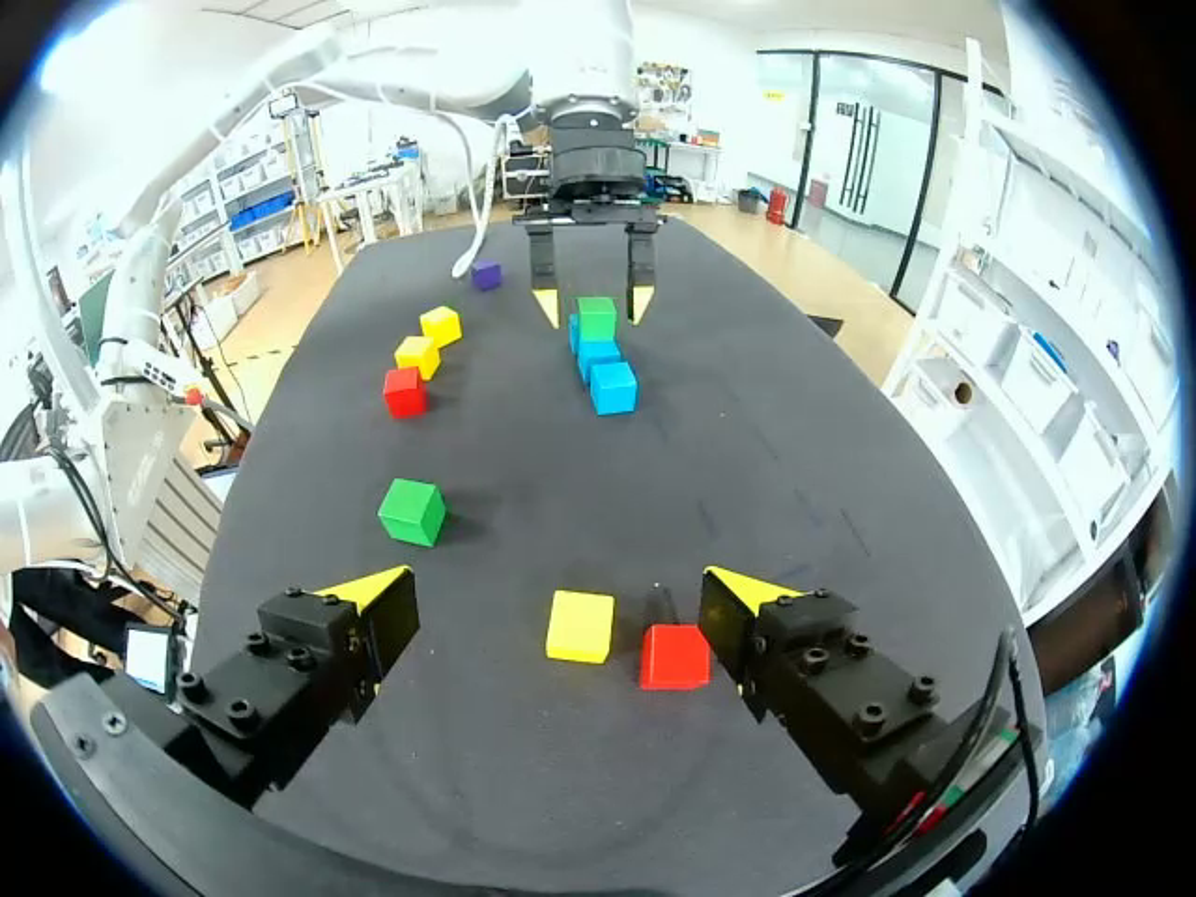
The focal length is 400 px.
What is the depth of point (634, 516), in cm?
25.3
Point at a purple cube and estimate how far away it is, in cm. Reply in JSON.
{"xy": [488, 271], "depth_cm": 47.1}
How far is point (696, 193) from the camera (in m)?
3.851
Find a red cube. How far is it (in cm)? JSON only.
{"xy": [675, 664], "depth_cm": 16.0}
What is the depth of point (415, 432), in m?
0.304
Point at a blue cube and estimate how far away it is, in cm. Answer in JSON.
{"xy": [612, 382], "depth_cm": 30.3}
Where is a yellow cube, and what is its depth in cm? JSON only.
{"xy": [583, 617], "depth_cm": 17.7}
